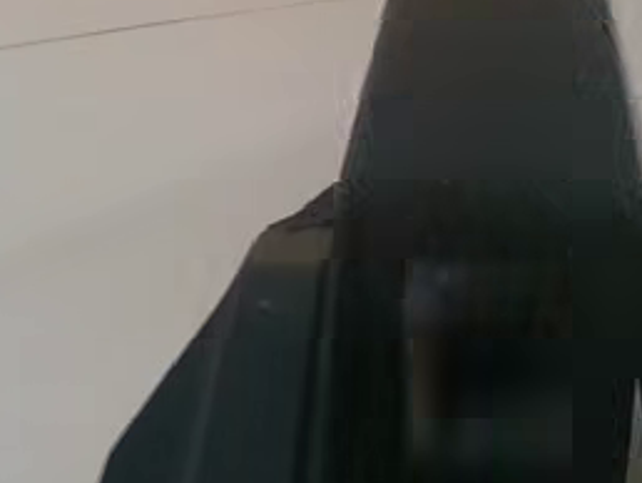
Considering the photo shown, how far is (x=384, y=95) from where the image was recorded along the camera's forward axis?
8.1 cm

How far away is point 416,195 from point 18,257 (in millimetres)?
107

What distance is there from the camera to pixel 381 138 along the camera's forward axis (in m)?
0.077

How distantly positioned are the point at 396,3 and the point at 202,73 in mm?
114

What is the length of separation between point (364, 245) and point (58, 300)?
0.089 meters

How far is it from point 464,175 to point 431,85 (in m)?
0.012

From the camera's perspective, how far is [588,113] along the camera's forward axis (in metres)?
0.076

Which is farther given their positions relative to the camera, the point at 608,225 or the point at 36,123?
the point at 36,123

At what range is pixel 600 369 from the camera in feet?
0.247

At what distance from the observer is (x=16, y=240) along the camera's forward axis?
16.8 cm

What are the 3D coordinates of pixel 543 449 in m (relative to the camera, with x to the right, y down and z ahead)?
(0.017, 0.016, 0.077)

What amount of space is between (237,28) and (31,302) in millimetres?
88

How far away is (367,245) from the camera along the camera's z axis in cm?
7.5

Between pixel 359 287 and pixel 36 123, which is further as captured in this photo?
pixel 36 123

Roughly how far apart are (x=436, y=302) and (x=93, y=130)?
0.432ft

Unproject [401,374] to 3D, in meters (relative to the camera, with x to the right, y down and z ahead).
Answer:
(0.006, 0.010, 0.077)

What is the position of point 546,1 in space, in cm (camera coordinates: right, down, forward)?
(2.1, -2.3, 9.1)

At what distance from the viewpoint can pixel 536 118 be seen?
0.077m

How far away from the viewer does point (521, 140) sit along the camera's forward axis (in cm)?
7.5

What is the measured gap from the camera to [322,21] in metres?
0.213
